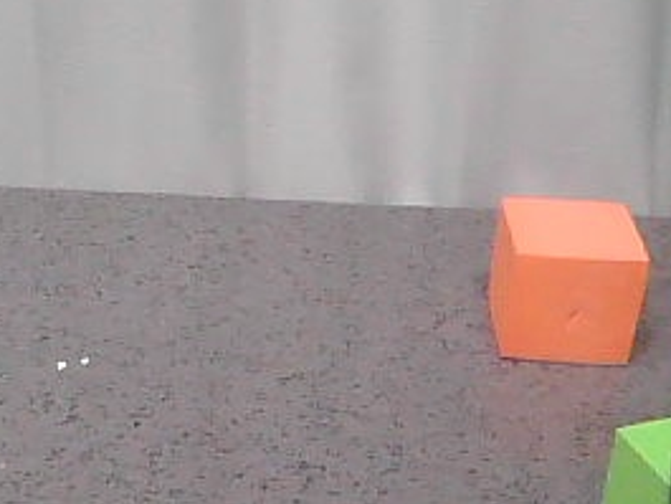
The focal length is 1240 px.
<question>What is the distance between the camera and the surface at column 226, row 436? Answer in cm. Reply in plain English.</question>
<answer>The camera sees the surface at column 226, row 436 at a depth of 55.5cm.</answer>
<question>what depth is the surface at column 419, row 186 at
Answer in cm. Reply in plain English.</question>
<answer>Seen from the camera, the surface at column 419, row 186 lies at a depth of 76.0cm.</answer>
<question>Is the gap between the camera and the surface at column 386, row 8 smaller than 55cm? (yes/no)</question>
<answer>no</answer>
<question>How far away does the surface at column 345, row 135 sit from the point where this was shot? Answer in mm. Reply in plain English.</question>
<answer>The surface at column 345, row 135 appears at a camera distance of 743mm.</answer>
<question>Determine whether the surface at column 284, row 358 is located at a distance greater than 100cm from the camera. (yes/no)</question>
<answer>no</answer>
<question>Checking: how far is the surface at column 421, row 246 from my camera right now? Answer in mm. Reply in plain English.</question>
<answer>Relative to the camera, the surface at column 421, row 246 sits at a depth of 717mm.</answer>
